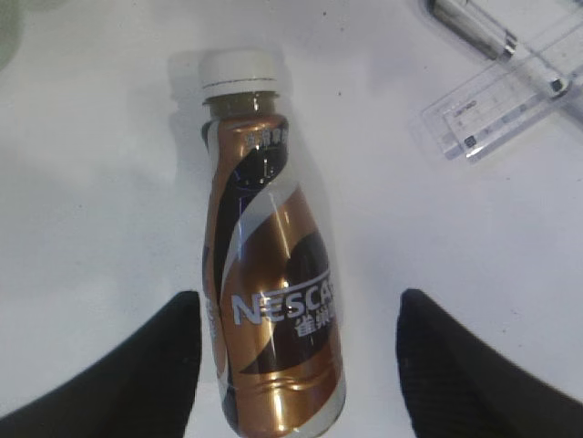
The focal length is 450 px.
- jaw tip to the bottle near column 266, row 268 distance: 5.7 cm
